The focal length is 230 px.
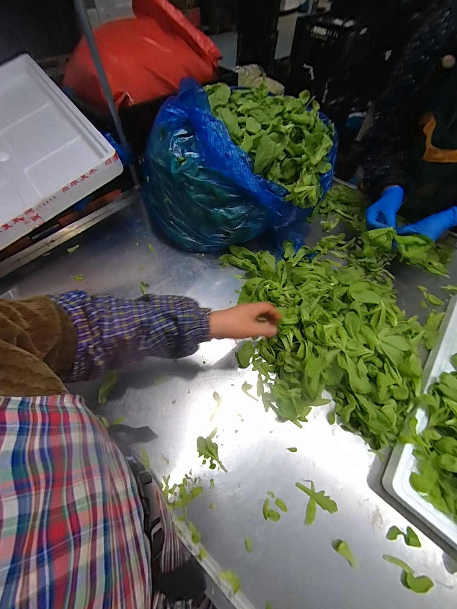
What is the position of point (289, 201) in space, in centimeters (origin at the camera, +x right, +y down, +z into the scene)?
(15.0, -25.4, 57.4)

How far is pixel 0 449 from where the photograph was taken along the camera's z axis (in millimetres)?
165

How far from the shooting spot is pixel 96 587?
166 millimetres

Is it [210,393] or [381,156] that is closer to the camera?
[210,393]

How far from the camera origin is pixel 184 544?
361mm

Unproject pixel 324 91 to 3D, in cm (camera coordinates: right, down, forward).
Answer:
(70.1, -154.8, 169.9)

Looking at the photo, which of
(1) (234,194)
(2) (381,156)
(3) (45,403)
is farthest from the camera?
(2) (381,156)

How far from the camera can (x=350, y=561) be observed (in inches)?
14.33

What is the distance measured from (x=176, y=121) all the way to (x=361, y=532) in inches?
34.36

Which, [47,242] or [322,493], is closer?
[322,493]

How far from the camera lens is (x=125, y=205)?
0.821 metres

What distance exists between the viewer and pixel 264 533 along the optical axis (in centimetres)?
37.4

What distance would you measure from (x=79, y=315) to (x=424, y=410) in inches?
24.47

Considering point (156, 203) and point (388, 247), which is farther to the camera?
point (156, 203)

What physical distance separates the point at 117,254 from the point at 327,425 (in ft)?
2.294

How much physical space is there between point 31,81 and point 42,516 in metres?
1.156

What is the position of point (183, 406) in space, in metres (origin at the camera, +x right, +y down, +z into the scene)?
(-0.091, 0.205, 0.470)

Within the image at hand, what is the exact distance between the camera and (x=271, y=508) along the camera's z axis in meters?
0.390

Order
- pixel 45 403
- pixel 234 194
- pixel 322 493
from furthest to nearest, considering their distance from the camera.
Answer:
pixel 234 194 > pixel 322 493 > pixel 45 403

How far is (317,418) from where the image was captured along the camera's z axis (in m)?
0.470

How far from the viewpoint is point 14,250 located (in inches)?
25.50

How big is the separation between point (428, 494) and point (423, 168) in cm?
67.4

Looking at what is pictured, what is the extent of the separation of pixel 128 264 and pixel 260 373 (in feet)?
1.581
